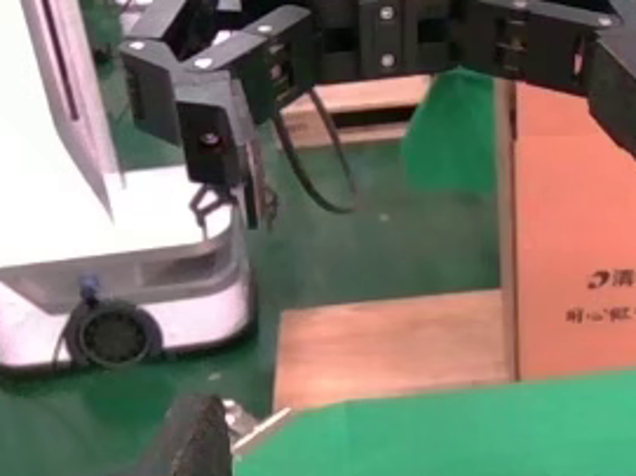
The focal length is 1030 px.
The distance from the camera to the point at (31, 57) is 2.06m.
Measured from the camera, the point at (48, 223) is 2.20m away.
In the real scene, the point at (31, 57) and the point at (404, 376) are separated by 0.91m, point to point.
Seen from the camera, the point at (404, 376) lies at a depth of 2.02m.
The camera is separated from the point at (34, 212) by 2.19m.
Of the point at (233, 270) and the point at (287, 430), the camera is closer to the point at (287, 430).
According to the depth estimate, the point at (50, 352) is 2.24m from the camera.
